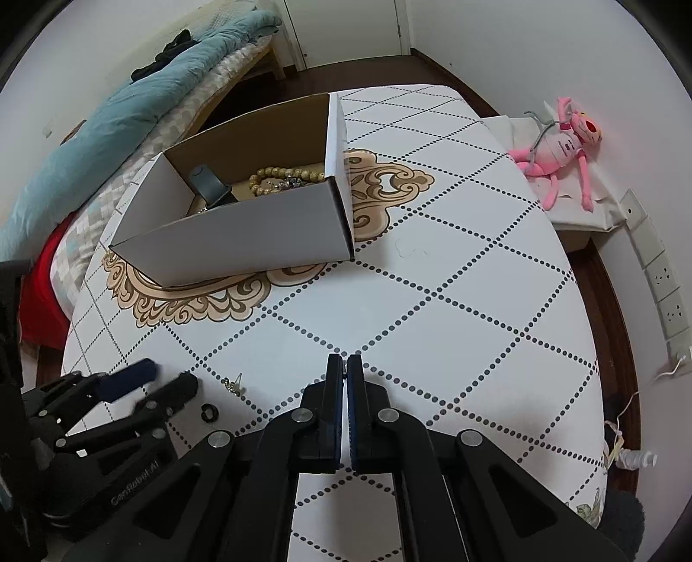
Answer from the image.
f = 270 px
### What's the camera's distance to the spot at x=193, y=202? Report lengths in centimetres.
About 23.9 centimetres.

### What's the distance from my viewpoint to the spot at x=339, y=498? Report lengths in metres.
About 0.113 metres.

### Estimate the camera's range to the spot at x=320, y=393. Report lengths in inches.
About 3.7 inches.

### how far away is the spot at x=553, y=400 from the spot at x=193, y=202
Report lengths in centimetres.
About 34.8 centimetres.

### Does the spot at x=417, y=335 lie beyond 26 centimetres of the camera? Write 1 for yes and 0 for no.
0

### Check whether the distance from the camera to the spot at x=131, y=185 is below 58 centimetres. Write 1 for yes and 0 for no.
1

